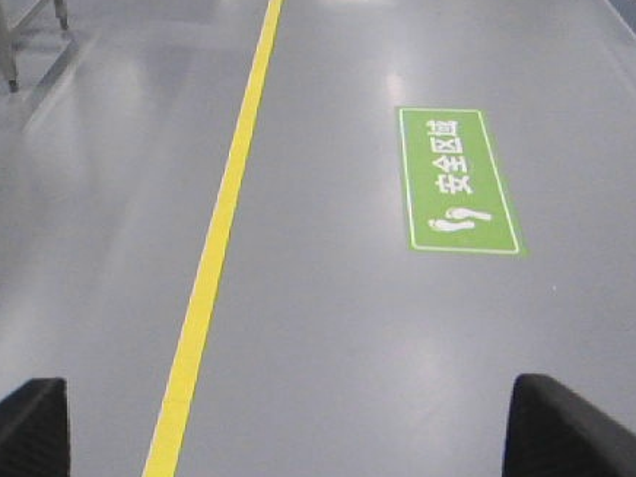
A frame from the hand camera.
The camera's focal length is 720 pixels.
Q1. Guess how far the surface at 601,24 is from the lens.
A1. 3.07 m

Q2. How far would I have to move to get from the surface at 601,24 to the surface at 142,229 in a straight line?
A2. 2.22 m

Q3. Can you tell how far the surface at 467,6 is from the camera?
A3. 3.20 m

Q4. Camera-to-surface at 317,181 range?
A4. 2.04 m

